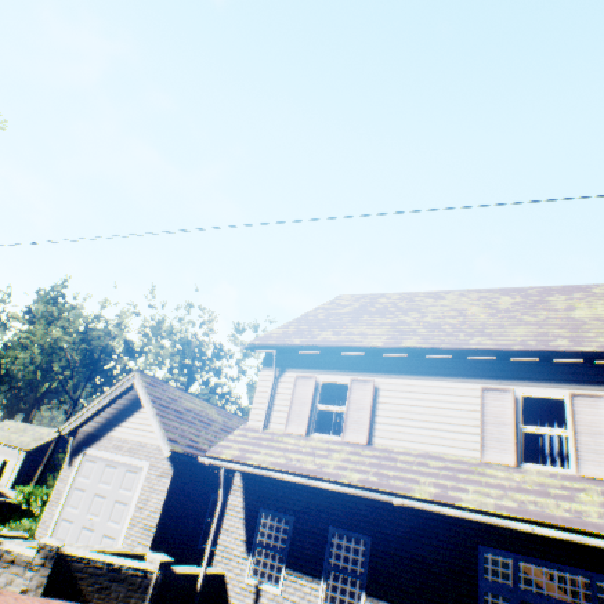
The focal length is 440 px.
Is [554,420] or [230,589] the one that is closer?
[554,420]

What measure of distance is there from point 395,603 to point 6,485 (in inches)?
1778

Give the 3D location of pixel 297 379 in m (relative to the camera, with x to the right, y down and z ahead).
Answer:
(-0.15, 2.16, 13.06)

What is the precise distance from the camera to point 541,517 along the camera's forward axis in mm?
8230

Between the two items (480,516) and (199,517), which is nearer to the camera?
(480,516)

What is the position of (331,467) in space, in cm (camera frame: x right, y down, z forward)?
(64, 374, 1062)

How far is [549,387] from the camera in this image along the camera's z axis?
10076 millimetres

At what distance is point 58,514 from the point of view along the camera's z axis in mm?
15335

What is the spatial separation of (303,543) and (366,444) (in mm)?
2744

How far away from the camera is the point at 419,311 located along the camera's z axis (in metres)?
15.2

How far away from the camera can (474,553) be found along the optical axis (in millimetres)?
9490

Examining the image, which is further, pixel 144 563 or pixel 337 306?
pixel 337 306

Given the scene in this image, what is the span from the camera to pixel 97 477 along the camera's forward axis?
1533cm

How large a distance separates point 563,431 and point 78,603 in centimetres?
1036

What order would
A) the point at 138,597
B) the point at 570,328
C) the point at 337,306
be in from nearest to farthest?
the point at 138,597 < the point at 570,328 < the point at 337,306

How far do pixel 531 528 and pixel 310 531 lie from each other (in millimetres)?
5133

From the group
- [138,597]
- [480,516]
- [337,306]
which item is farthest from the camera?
[337,306]

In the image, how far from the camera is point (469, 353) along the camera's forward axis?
10.8 m

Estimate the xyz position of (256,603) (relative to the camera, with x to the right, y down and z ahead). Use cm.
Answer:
(-110, 697, 1108)

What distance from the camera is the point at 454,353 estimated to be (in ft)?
36.0

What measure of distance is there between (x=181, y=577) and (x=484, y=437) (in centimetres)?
744

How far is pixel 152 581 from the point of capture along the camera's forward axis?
9.86 meters

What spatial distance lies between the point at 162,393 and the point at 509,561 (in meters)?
14.1
